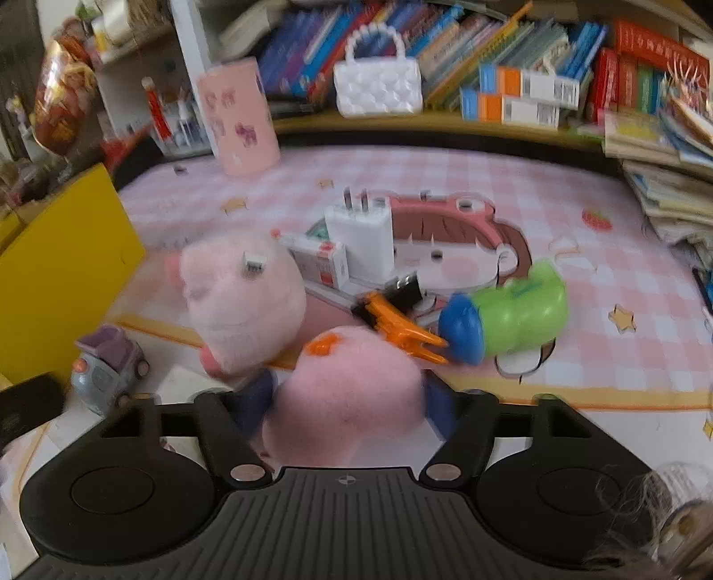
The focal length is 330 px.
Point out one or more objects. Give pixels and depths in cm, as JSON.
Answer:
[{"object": "blue cap", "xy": [461, 329], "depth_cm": 16.1}, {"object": "white charger", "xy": [361, 237], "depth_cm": 22.1}, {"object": "bigger pink plush pig", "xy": [243, 304], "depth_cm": 16.2}, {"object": "car", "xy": [109, 373], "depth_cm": 17.5}, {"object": "small carton", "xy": [321, 263], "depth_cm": 23.4}]

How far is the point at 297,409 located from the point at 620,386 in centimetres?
18.9

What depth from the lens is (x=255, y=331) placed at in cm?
17.1

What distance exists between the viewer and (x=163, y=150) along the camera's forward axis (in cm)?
65.2

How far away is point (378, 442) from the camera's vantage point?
6.18 inches

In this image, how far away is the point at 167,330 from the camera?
236 millimetres

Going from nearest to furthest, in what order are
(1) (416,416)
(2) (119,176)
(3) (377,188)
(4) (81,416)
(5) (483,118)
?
(1) (416,416)
(4) (81,416)
(3) (377,188)
(5) (483,118)
(2) (119,176)

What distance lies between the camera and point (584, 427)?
0.063 meters

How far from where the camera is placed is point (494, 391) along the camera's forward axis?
0.545ft

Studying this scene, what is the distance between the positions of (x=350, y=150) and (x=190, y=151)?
0.412m

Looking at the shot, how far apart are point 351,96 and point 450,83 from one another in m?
0.151

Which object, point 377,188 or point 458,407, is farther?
point 377,188

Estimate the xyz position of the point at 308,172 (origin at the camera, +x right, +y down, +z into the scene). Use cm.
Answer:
(-4.6, -15.8, 40.6)

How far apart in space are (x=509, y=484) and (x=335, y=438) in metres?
0.075

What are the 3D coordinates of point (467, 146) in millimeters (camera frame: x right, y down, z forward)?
(174, -213, 417)

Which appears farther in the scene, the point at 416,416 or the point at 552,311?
the point at 552,311

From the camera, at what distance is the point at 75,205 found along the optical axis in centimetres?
22.0

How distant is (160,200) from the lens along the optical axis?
0.443m
